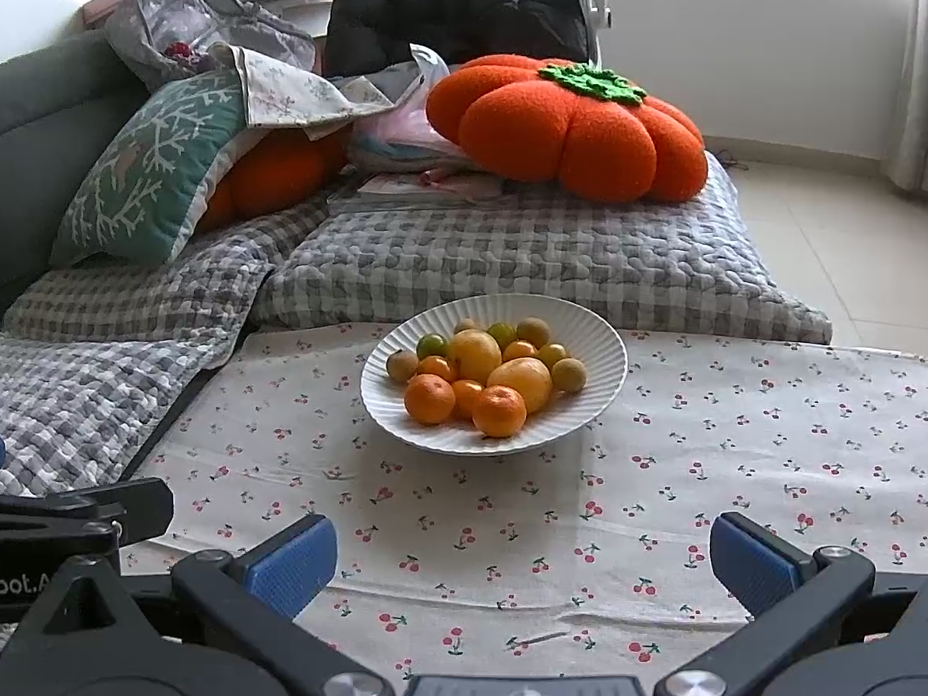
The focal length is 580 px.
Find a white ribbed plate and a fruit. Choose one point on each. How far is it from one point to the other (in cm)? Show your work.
White ribbed plate: pixel (586, 334), depth ≈ 49.5 cm
Fruit: pixel (499, 411), depth ≈ 40.2 cm
Difference in the image plane ≈ 9.4 cm
Depth difference = 49.5 - 40.2 = 9.3 cm
Straight-line distance = √(difference in the image plane² + depth difference²) = √(9.4² + 9.3²) = 13.2 cm
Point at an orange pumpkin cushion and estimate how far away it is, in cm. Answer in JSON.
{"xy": [529, 119], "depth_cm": 58.7}
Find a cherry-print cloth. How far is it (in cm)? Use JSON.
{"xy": [559, 559], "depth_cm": 35.7}
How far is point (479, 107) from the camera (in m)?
0.600
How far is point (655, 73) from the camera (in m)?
2.135
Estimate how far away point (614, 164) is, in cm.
59.6
